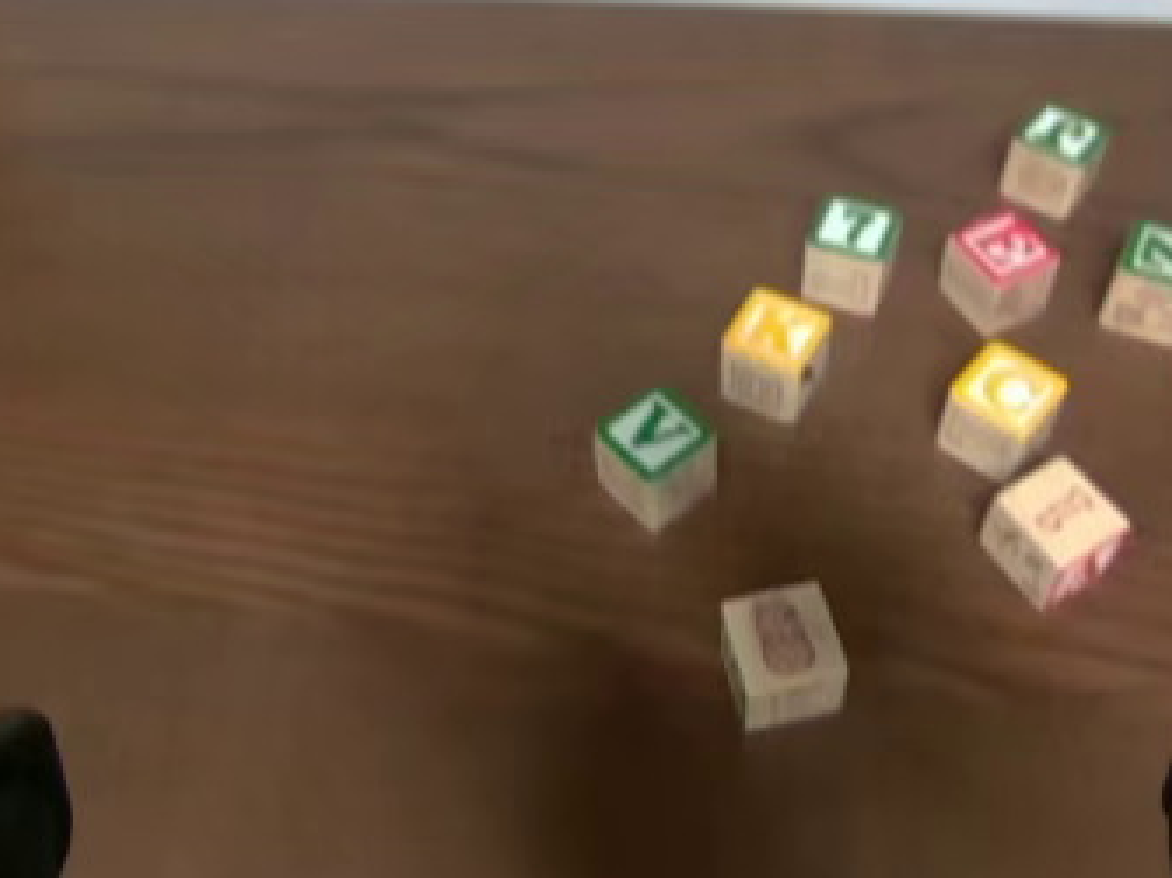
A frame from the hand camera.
To crop the plain-topped cube at (781, 638) out of the photo while keeping the yellow-topped cube at (781, 327), which edge should you trim from: top or bottom? -> Bottom
If the photo were mistakenly rotated 180 degrees and then flipped top-to-bottom, which side of centre would the plain-topped cube at (781, 638) be on, left or right? -> Left
Viewed in portrait after a clockwise quarter-turn, does the plain-topped cube at (781, 638) lie toward the top or bottom? -> Bottom
Scanning upward from the bottom edge of the image, which of the plain-topped cube at (781, 638) or the yellow-topped cube at (781, 327) do you hit last? -> The yellow-topped cube
